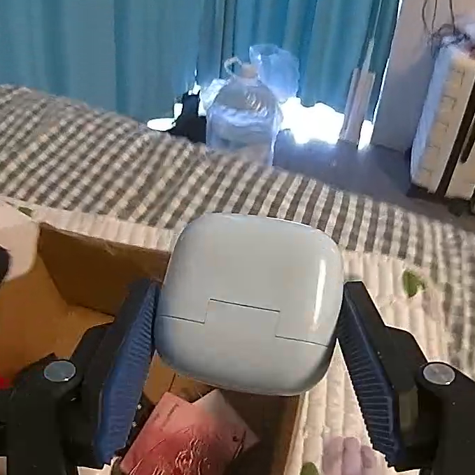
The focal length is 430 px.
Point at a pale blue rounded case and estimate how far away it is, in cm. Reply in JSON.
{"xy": [250, 302], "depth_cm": 10.2}
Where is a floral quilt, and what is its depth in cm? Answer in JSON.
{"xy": [352, 467], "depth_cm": 25.6}
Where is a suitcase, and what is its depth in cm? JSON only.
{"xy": [452, 133], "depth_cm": 149.4}
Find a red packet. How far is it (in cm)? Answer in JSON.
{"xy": [187, 452], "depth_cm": 24.3}
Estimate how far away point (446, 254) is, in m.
0.423
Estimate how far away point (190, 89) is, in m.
2.208
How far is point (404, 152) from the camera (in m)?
2.046
